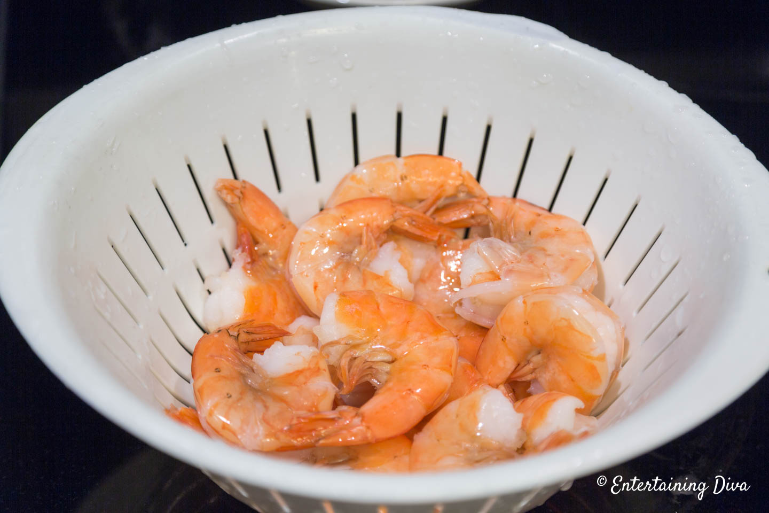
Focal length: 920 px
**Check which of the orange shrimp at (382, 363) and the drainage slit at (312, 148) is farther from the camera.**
drainage slit

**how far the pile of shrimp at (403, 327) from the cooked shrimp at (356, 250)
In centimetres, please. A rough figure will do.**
5

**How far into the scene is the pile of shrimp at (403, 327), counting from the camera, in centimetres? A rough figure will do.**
30

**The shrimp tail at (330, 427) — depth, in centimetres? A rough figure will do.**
26

